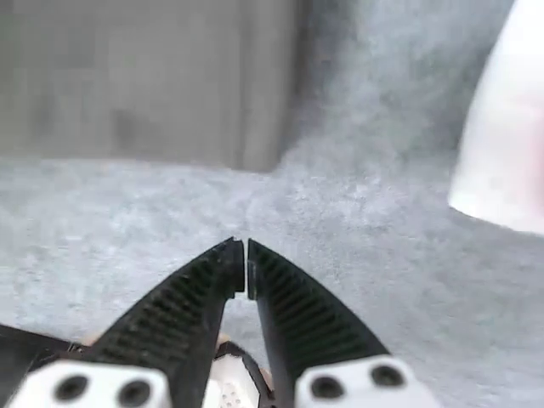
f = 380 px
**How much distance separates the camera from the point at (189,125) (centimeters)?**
14.0 centimeters

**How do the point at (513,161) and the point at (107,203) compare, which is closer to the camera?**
the point at (513,161)

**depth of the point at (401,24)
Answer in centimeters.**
11.0 centimeters

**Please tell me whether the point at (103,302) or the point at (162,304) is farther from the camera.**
the point at (103,302)

